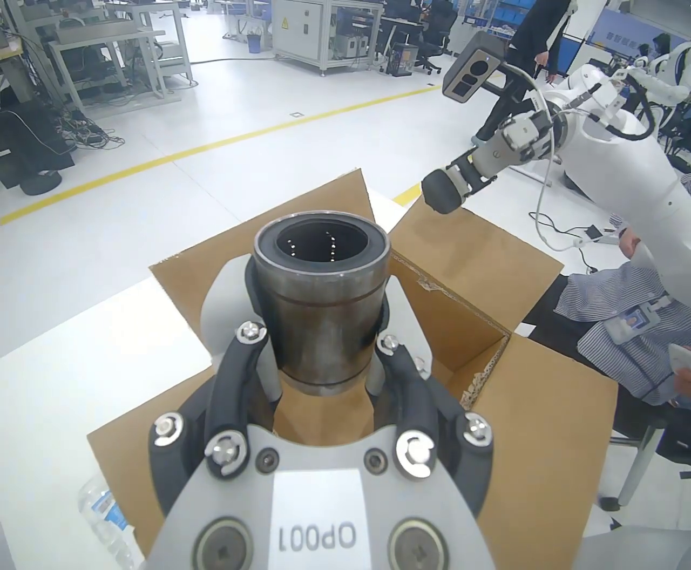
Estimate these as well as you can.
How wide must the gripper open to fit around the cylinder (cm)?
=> Roughly 5.2 centimeters.
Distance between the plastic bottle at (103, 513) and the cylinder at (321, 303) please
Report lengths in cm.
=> About 40.5 centimeters.
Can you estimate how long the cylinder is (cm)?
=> About 8.2 centimeters.
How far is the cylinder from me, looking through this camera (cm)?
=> I'd estimate 8.7 centimeters.
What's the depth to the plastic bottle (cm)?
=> I'd estimate 26.3 centimeters.
